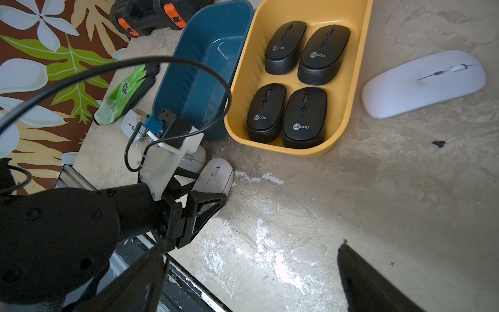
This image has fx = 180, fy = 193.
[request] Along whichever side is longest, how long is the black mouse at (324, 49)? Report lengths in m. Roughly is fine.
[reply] About 0.09 metres.
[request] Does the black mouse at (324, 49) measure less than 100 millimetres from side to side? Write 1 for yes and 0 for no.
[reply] 1
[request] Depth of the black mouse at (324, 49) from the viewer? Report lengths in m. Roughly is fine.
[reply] About 0.25 metres.
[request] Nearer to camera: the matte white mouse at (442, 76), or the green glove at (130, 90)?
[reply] The matte white mouse.
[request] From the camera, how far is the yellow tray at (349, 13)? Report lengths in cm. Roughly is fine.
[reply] About 26 centimetres.
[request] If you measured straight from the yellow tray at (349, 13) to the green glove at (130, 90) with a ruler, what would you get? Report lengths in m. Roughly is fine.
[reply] About 0.53 metres.
